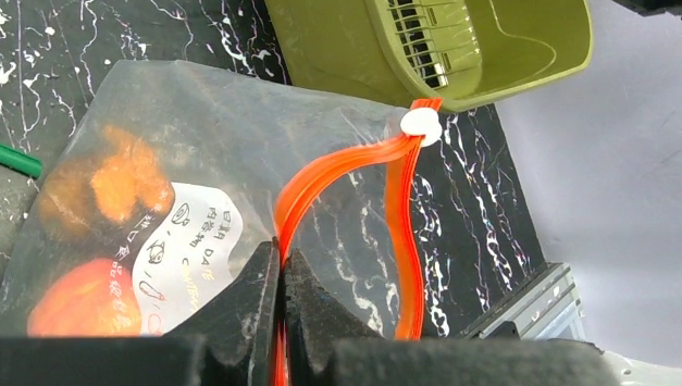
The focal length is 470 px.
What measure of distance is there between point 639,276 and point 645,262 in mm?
26

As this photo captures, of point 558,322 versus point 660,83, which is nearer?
point 660,83

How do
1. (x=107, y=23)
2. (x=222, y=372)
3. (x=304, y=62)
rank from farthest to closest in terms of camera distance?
(x=304, y=62) → (x=107, y=23) → (x=222, y=372)

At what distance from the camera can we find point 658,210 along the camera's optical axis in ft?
2.28

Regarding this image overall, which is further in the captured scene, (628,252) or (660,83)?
(628,252)

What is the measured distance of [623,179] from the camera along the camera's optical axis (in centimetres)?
71.2

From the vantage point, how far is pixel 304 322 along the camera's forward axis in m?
0.08

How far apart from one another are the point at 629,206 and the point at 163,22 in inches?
26.42

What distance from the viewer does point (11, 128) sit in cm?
32.6

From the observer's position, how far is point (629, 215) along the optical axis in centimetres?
72.3

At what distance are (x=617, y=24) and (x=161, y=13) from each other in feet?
1.89

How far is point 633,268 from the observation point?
744mm

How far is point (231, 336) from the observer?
7.5cm

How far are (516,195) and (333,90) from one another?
434 mm

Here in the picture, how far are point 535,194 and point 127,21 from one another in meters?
0.65

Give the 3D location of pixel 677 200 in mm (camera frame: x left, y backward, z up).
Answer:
(-446, -677, -10)

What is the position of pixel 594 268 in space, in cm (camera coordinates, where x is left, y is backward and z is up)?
(-39.6, -78.4, -11.8)

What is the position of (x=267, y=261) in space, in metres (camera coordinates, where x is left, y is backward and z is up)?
(0.019, -0.120, -0.018)

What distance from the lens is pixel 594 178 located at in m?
0.74

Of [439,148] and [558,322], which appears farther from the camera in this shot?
[558,322]

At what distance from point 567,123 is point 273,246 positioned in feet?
2.32

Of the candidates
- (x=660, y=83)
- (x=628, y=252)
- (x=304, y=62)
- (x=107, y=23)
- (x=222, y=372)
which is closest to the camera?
(x=222, y=372)

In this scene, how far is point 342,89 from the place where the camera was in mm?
435
